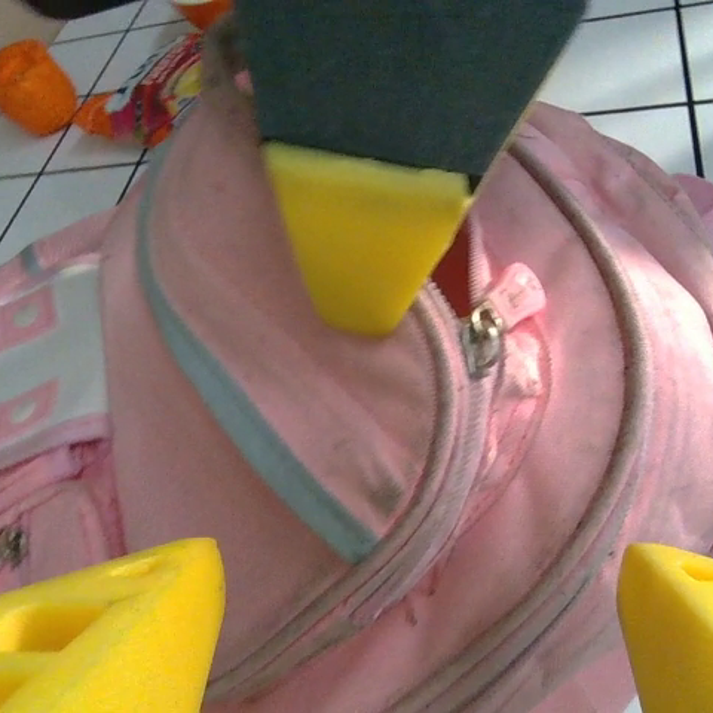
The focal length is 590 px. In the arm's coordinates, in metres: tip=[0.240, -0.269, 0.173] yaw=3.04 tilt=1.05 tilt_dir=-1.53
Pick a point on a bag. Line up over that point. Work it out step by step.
Bag: pixel (422, 498)
Going straight down, the gripper lands at: (473, 622)
Error right in the picture ≈ -0.004 m
Error up in the picture ≈ 0.019 m
Picture right, in the arm's axes = (cos(yaw), sin(yaw)) = (cos(3.04), sin(3.04)) = (-0.995, 0.101)
Picture up, in the arm's axes = (-sin(yaw), cos(yaw)) = (-0.101, -0.995)
Move = error right * picture right + error up * picture up = -0.004 * (-0.995, 0.101) + 0.019 * (-0.101, -0.995) = (0.002, -0.019) m
Goal = tip + move = (0.240, -0.269) + (0.002, -0.019) = (0.242, -0.288) m
Length of the move = sqrt(0.002^2 + (-0.019)^2) = 0.019 m
Lined up before moving (within 0.02 m)? 0.019 < 0.02, so yes
